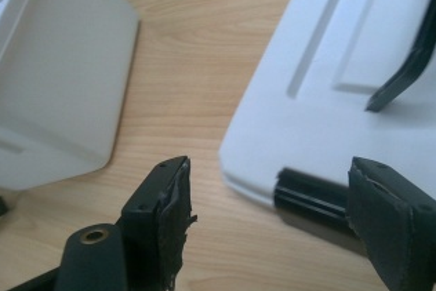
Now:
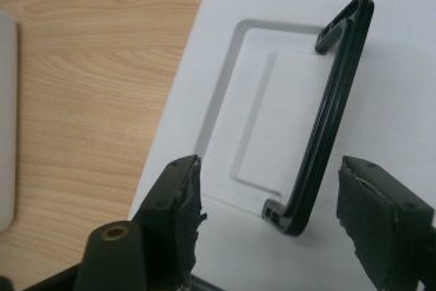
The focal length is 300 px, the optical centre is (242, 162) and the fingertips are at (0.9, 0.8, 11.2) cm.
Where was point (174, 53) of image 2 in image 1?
[273, 19]
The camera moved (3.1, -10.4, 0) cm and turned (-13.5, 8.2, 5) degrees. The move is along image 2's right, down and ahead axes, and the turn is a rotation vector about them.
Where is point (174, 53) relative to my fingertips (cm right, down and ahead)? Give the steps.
In image 1: (273, 19)
Lens distortion: small
With the camera's turn undone = (273, 19) rotated by (13.5, -8.2, -5) degrees = (213, -81)
Shift in y = -81 - 53 = -134 px
Pixels from centre = -81 - 162 = -243 px
Depth = (focal length * move down - pixels from centre * move ahead) / shift = (300 * (-10.4) - (-243) * 0) / (-134) = (-3120 - 0) / (-134) = -3120 / (-134) = 23.3 cm
Right of the camera = (x - centre x) * depth / focal length = (174 - 242) * 23.3 / 300 = -5.3 cm
Down from the camera = (y - centre y) * depth / focal length = (53 - 162) * 23.3 / 300 = -8.5 cm
Offset = (right, down, depth) - fingertips = (-5.3, -8.5, 23.3) - (0.9, 0.8, 11.2) = (-6.2, -9.3, 12.1) cm
If I closed now, would that point be between the fingertips? no
